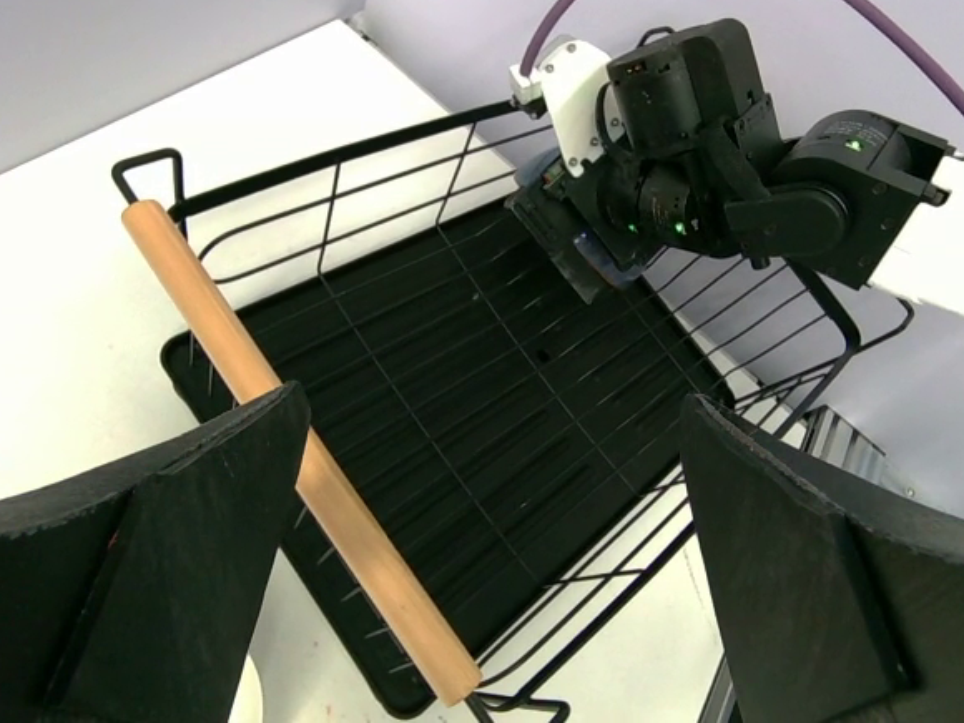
The lateral move that lines the hand up with the wooden handle at (378, 565) is 0.05 meters left.
Measured from the fingertips, the dish rack at (496, 411) is 0.39 meters away.
The photo places the wooden handle at (378, 565) at a depth of 0.25 meters.
